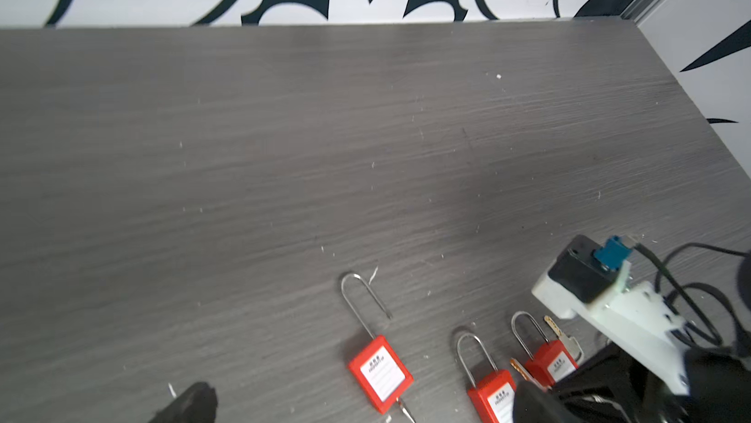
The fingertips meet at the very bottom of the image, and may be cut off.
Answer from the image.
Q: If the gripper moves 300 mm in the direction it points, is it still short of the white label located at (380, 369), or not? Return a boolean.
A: False
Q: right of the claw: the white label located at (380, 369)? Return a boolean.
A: True
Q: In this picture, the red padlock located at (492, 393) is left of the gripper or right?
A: Right.
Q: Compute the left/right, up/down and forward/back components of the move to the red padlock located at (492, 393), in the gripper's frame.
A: 121 mm right, 160 mm down, 120 mm forward.
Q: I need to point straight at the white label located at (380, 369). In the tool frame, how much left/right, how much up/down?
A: 20 mm right, 130 mm down.
